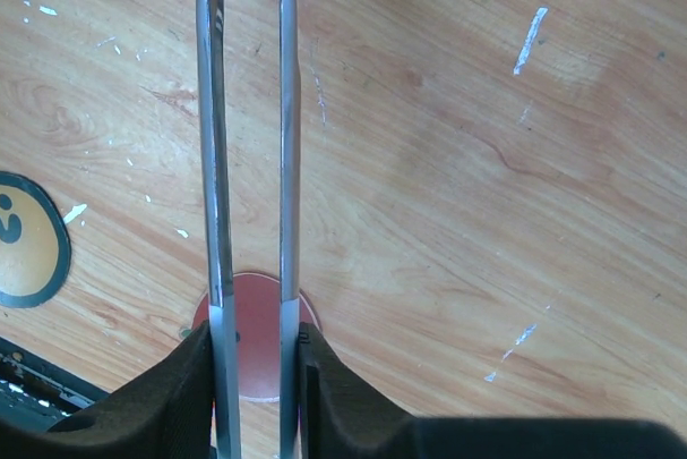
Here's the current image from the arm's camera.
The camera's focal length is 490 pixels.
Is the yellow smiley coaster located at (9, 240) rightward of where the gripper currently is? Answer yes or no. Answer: no
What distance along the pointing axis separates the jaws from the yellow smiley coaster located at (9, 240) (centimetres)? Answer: 12 cm
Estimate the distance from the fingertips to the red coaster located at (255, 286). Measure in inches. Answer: 5 in
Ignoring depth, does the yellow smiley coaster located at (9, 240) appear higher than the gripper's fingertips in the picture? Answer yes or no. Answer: yes
